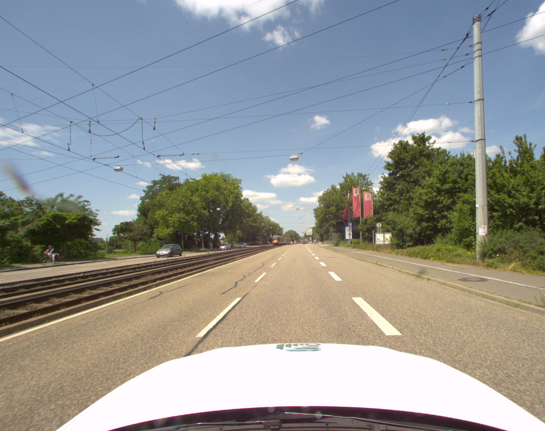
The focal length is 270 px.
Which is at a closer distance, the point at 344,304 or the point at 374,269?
the point at 344,304

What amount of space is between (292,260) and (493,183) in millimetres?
14470

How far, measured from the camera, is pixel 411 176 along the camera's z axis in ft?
104

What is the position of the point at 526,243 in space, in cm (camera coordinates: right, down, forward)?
(996, 108, 988)

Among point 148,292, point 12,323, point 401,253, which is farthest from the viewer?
point 401,253

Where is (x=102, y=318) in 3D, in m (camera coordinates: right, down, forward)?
(-3.42, 2.08, 5.71)

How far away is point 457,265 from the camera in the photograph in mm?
11762

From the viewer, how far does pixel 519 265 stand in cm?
952

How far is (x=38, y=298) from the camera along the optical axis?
8.31 metres

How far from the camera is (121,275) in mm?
14525

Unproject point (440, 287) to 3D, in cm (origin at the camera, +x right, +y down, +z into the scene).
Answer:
(507, 215, 772)

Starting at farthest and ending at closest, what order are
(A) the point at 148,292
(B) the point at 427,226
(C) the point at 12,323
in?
1. (B) the point at 427,226
2. (A) the point at 148,292
3. (C) the point at 12,323

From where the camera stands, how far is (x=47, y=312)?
675 centimetres

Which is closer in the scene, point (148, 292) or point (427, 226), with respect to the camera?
point (148, 292)

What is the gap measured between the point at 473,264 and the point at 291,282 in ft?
29.0

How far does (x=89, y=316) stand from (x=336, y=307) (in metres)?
5.20

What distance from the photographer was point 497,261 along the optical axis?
34.4ft

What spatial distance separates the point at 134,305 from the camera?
22.4 ft

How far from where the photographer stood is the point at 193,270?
51.2 feet

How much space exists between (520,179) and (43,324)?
21.8 m

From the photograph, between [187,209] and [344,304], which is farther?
[187,209]

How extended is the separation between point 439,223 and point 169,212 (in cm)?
4350

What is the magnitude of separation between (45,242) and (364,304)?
3431 centimetres
